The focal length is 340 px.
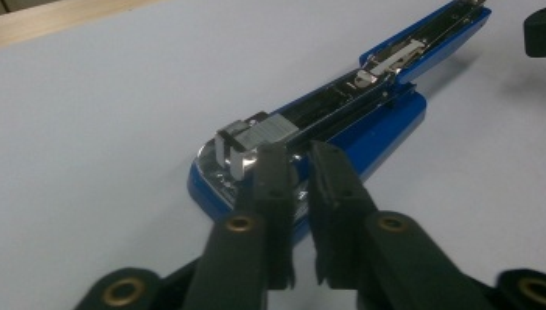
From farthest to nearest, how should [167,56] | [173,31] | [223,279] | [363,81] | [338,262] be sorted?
[173,31] → [167,56] → [363,81] → [338,262] → [223,279]

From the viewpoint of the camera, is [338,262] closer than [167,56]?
Yes

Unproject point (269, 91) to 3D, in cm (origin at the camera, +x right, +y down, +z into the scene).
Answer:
(-0.2, -3.8, 20.1)

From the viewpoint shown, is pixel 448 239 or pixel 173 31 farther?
pixel 173 31

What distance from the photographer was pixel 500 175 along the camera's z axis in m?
0.169

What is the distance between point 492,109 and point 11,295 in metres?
0.252

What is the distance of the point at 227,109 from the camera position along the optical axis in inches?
7.38

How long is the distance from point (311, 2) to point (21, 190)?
25.2 cm

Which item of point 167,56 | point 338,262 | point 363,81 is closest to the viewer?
point 338,262

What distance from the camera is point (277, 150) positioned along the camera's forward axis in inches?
3.77

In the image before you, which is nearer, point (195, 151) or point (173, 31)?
point (195, 151)

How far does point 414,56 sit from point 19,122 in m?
0.208

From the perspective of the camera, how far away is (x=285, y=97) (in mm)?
199

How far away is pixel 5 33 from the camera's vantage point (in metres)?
0.262

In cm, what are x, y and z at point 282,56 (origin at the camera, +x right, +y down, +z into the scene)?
(0.6, -6.6, 22.8)

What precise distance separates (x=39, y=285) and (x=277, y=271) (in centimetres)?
9.4

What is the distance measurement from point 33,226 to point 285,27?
20.5 centimetres

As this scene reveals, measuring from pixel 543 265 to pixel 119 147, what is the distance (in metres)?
0.192

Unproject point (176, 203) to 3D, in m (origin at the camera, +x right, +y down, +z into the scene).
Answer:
(-0.041, 0.021, 0.144)

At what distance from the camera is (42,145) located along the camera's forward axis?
160mm

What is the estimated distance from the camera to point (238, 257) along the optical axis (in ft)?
0.202

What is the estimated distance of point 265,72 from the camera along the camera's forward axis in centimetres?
21.4

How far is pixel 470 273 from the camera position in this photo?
13.0 cm
